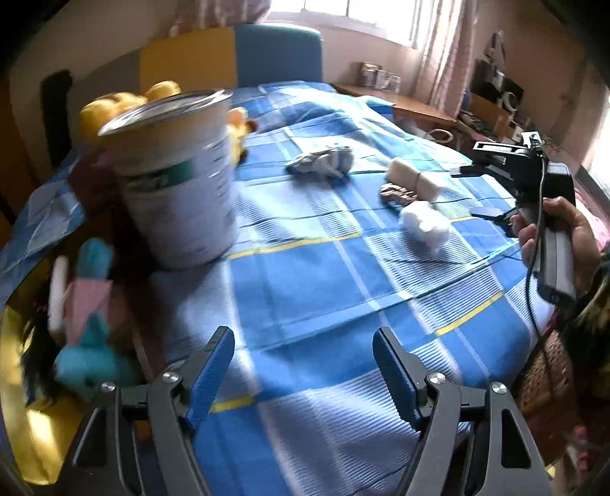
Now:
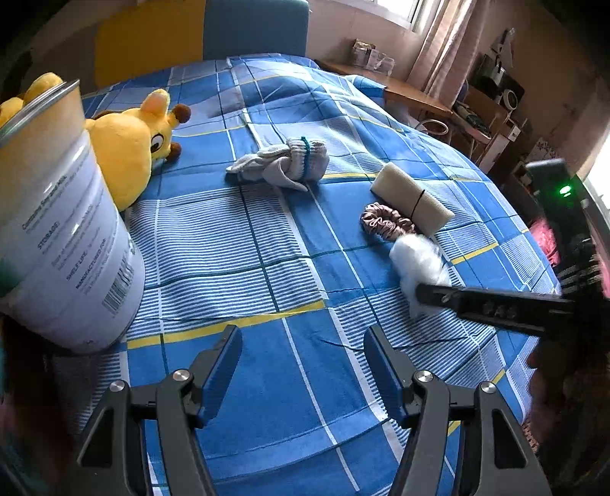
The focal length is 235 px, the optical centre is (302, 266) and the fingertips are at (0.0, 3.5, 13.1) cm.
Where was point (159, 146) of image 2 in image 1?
[239, 147]
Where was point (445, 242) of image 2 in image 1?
[442, 209]
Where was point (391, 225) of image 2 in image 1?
[399, 194]
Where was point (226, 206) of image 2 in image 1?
[289, 185]
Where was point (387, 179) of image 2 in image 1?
[396, 169]
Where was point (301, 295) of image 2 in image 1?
[345, 230]
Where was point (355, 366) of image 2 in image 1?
[385, 268]
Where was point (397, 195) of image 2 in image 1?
[403, 178]
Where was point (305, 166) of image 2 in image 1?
[340, 160]
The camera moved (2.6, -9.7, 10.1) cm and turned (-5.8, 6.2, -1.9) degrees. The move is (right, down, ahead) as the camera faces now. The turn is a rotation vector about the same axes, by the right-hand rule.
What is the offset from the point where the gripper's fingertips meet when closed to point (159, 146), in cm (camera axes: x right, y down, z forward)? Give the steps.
In image 1: (239, 147)
Lens distortion: too large to triangulate
Estimated depth ~ 19.3 cm
Right of the camera ~ -15.4 cm
Down from the camera ~ -12.8 cm
Offset = (right, down, depth) - fingertips = (-15.4, -12.8, 19.3) - (0.0, 3.5, 13.1) = (-15.4, -16.3, 6.2) cm
Would the fingertips close on that exact spot? no
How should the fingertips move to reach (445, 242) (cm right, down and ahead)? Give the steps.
In image 1: (442, 209)
Lens distortion: too large to triangulate
Estimated depth ~ 26.5 cm
Right of the camera ~ 18.7 cm
Down from the camera ~ -3.2 cm
Offset = (right, down, depth) - fingertips = (18.7, -3.2, 26.5) - (0.0, 3.5, 13.1) = (18.7, -6.7, 13.4) cm
Would the fingertips close on that exact spot? no
